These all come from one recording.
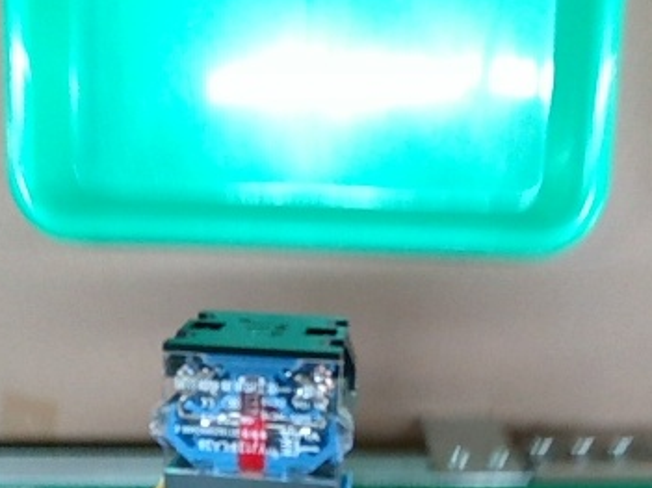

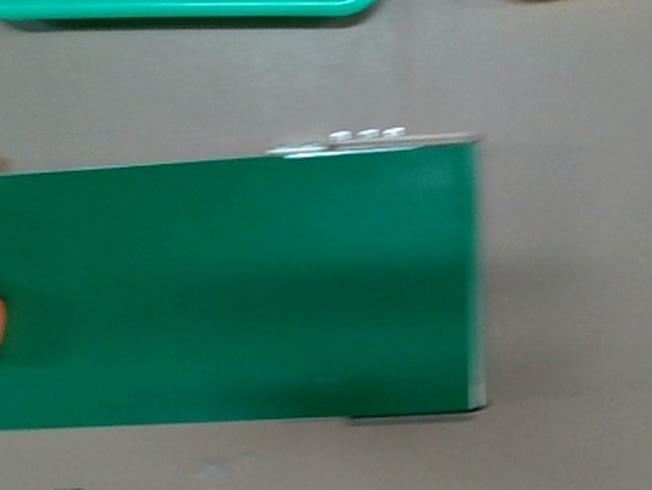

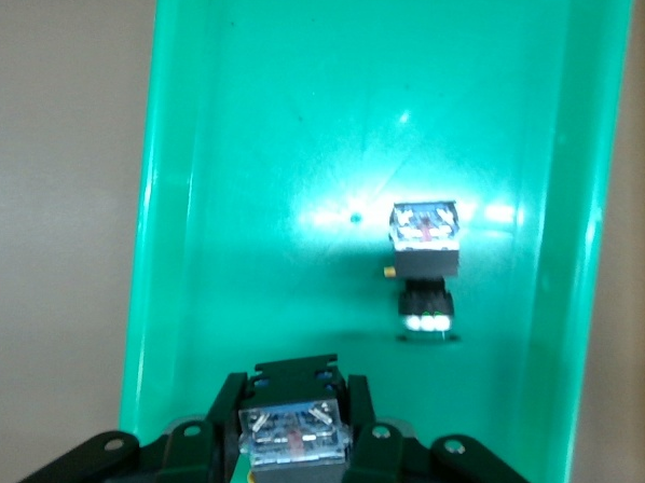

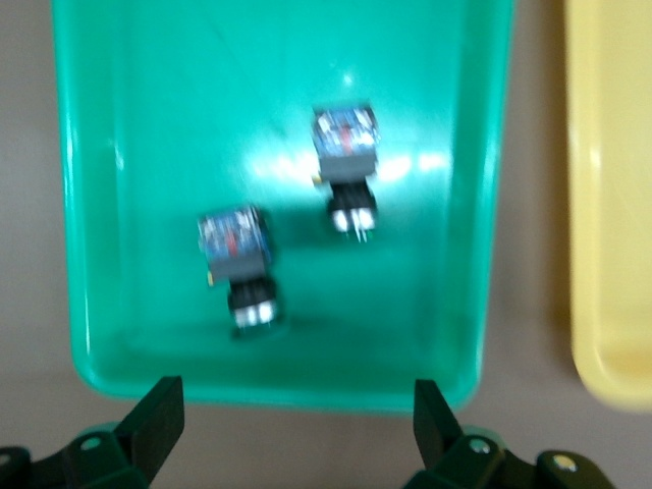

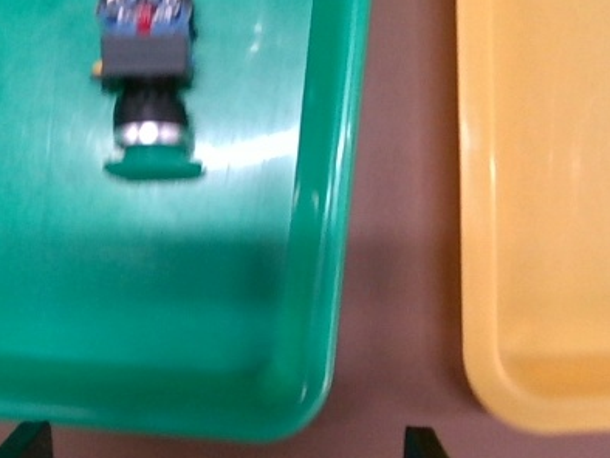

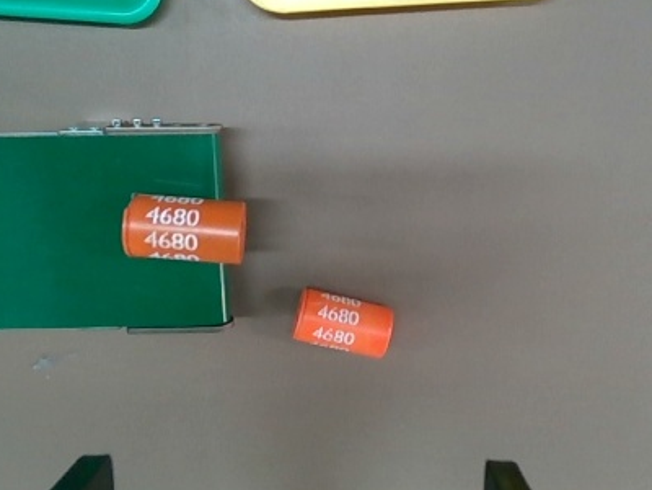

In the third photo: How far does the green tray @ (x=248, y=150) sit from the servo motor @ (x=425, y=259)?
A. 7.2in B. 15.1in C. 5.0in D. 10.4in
C.
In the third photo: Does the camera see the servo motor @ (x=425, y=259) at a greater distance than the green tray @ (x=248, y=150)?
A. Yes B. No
B.
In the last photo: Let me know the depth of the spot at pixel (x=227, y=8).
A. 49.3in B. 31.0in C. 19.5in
C.
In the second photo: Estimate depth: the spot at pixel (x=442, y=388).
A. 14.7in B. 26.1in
A.
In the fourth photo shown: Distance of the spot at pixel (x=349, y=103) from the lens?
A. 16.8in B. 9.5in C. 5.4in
B.
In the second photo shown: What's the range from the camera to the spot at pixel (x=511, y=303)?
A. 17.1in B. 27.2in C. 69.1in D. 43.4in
A.
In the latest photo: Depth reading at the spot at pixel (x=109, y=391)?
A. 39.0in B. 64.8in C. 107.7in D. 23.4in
D.
